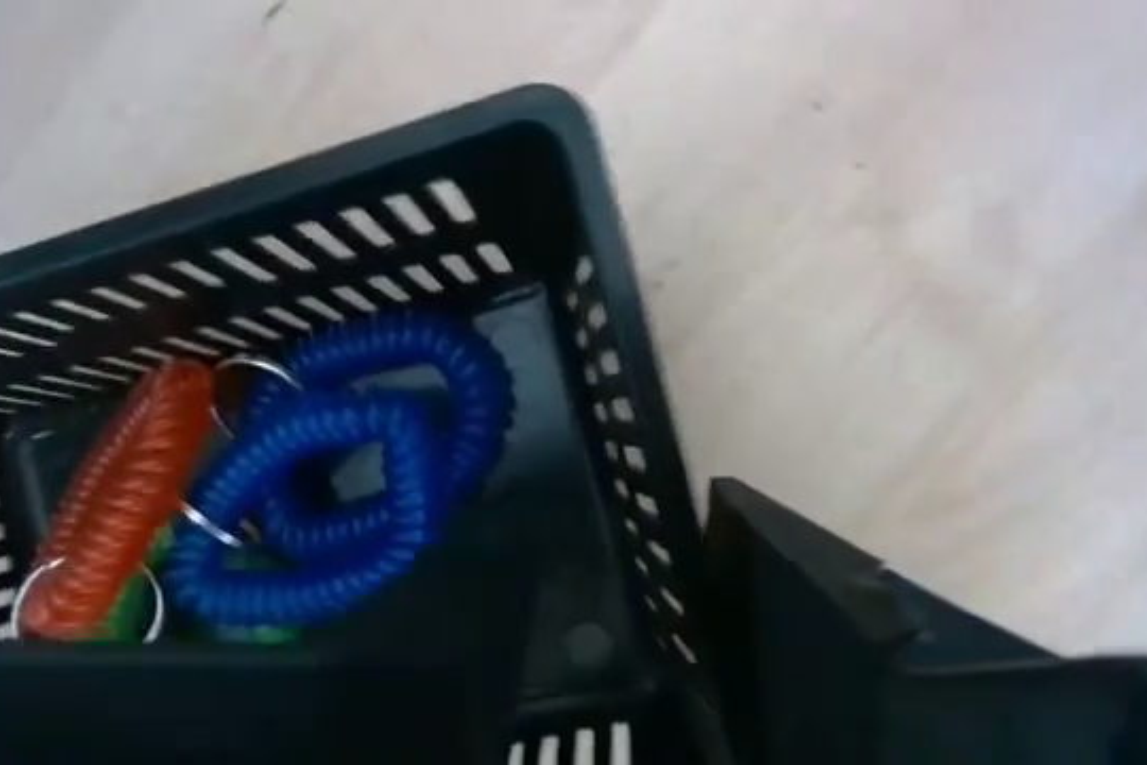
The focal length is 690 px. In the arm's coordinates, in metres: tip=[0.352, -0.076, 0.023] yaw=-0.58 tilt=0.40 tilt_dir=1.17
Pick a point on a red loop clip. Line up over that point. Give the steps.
Red loop clip: pixel (113, 500)
Where the gripper would land: (619, 496)
Gap right in the picture ≈ -0.091 m
Gap up in the picture ≈ 0.000 m
Picture right, in the arm's axes = (cos(yaw), sin(yaw)) = (cos(-0.58), sin(-0.58)) = (0.836, -0.548)
Picture up, in the arm's axes = (-sin(yaw), cos(yaw)) = (0.548, 0.836)
Move = gap right × picture right + gap up × picture up = -0.091 × (0.836, -0.548) + 0.000 × (0.548, 0.836) = (-0.076, 0.050) m
Target = tip + move = (0.352, -0.076) + (-0.076, 0.050) = (0.276, -0.026) m
Length of the move = √((-0.076)² + 0.050²) = 0.091 m
Already lined up (within 0.02 m)? 0.091 ≥ 0.02, so no
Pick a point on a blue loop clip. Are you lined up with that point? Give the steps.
Blue loop clip: pixel (349, 479)
Where the gripper would land: (619, 496)
Gap right in the picture ≈ -0.056 m
Gap up in the picture ≈ 0.003 m
Picture right, in the arm's axes = (cos(yaw), sin(yaw)) = (cos(-0.58), sin(-0.58)) = (0.836, -0.548)
Picture up, in the arm's axes = (-sin(yaw), cos(yaw)) = (0.548, 0.836)
Move = gap right × picture right + gap up × picture up = -0.056 × (0.836, -0.548) + 0.003 × (0.548, 0.836) = (-0.045, 0.033) m
Target = tip + move = (0.352, -0.076) + (-0.045, 0.033) = (0.307, -0.043) m
Length of the move = √((-0.045)² + 0.033²) = 0.056 m
Lined up (within 0.02 m)? 0.056 ≥ 0.02, so no
